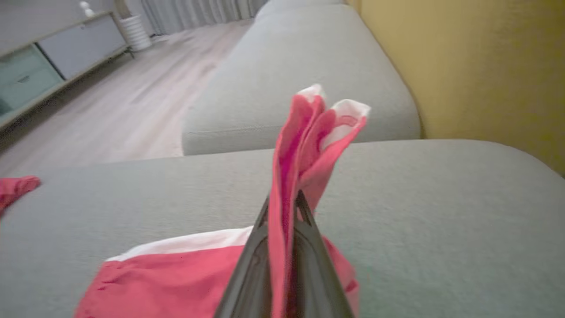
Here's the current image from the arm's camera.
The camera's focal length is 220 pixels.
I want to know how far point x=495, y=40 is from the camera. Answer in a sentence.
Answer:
The depth is 0.294 meters.
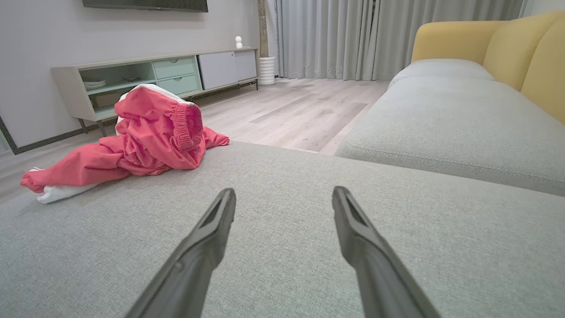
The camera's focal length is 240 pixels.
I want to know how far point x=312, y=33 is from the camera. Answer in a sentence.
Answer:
The depth is 3.653 meters.
